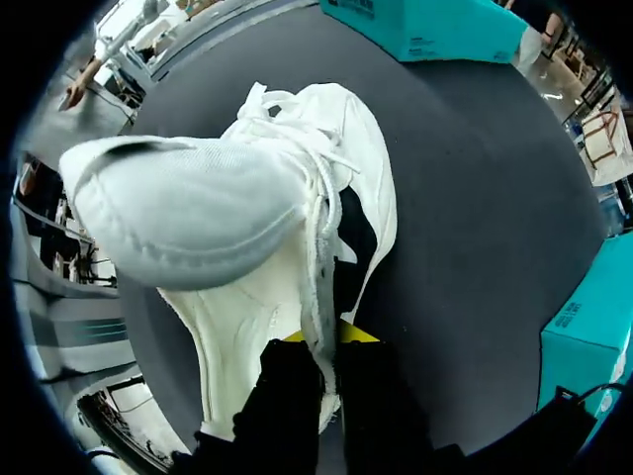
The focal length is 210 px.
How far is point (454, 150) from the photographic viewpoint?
18.7 cm

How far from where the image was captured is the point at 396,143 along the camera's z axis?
0.650 ft

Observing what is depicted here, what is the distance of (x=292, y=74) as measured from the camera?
0.784ft

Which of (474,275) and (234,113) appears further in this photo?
(234,113)

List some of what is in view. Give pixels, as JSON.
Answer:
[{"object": "white shoe", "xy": [248, 219]}]

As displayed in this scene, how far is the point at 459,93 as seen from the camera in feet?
0.638

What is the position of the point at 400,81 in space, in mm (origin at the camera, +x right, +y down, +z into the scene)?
(93, -221, 210)

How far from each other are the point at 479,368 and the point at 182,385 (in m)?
0.403

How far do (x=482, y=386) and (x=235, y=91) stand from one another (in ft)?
1.794

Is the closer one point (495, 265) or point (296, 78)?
point (495, 265)

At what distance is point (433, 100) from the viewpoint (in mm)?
199

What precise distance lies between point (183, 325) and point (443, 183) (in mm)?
358

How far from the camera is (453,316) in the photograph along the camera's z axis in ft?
0.549

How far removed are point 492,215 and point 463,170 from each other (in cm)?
5.7

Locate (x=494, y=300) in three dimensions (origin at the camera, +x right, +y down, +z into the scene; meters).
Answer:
(0.167, 0.059, 0.161)

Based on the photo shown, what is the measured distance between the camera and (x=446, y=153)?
0.618 feet

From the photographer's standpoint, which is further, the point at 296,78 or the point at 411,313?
the point at 296,78

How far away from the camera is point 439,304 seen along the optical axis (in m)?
0.172
